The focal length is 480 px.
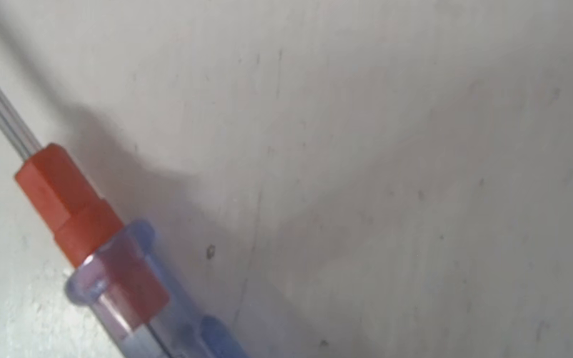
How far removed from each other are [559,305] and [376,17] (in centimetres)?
5.8

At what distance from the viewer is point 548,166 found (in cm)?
9.4

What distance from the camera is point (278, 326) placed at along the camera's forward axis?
0.102 metres

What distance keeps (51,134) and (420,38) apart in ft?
0.258

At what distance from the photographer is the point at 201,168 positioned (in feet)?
0.322

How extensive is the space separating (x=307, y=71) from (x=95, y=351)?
7.5cm

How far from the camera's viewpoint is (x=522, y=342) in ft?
0.326

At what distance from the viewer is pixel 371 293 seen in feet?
0.327

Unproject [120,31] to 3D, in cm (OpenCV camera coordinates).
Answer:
(-3.5, -2.9, 9.4)

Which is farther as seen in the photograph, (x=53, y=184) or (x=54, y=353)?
(x=54, y=353)

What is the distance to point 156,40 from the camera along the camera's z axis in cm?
9.4

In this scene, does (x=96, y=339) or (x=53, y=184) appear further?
(x=96, y=339)

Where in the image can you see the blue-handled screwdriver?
[181, 346]

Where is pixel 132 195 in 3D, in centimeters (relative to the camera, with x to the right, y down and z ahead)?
(-3.3, 0.3, 10.1)

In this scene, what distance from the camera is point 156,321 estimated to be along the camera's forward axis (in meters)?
0.091

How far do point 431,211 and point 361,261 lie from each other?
0.051 ft

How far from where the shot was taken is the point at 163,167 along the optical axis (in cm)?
9.9
